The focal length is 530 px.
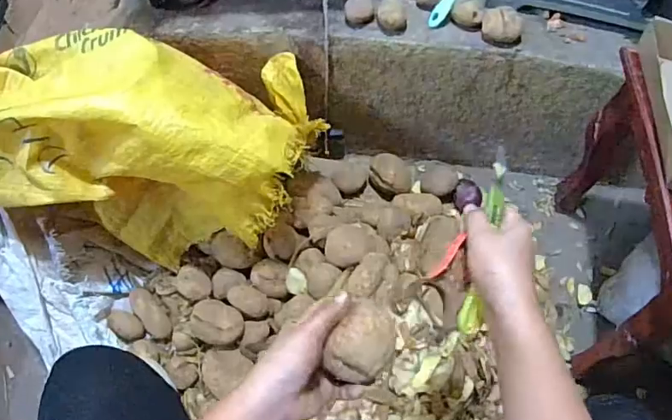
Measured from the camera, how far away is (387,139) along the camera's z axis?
1032mm

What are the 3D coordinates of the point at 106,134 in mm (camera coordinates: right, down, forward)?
(-300, -101, 637)

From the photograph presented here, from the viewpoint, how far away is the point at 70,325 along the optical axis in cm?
79.2

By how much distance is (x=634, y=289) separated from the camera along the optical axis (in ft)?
2.887

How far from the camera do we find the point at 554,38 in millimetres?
828

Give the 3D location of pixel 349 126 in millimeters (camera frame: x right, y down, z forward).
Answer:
(27, -164, 1021)

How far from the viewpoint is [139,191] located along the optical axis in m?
0.802

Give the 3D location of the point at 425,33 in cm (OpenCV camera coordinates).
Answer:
(14.8, -29.3, 82.9)

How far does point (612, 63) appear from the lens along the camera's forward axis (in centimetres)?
82.0

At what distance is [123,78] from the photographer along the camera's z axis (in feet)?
2.148

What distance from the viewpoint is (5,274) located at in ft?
2.381

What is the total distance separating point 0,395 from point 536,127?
1171 millimetres

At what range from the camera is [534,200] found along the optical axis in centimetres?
105.6

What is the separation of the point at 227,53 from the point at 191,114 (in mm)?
255
